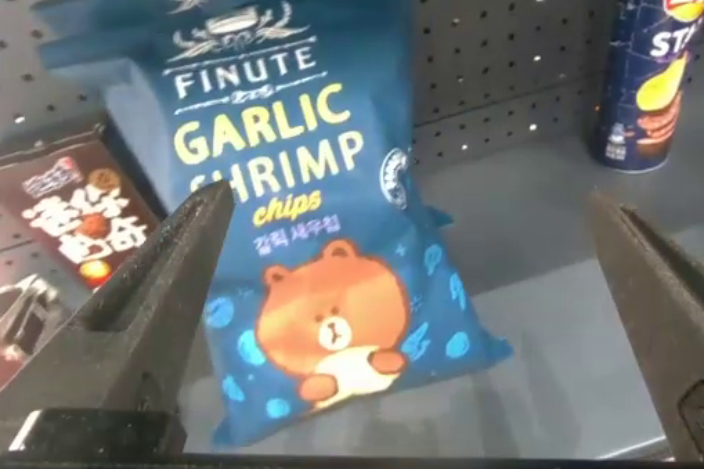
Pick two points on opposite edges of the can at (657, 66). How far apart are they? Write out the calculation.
Real size ≈ 6.0 cm
Opposite edges: (610, 52), (684, 75)
Apparent size = sqrt((684 - 610)^2 + (75 - 52)^2) = 77 px
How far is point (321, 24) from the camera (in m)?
0.24
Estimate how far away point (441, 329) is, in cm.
26.0
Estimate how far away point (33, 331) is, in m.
0.20
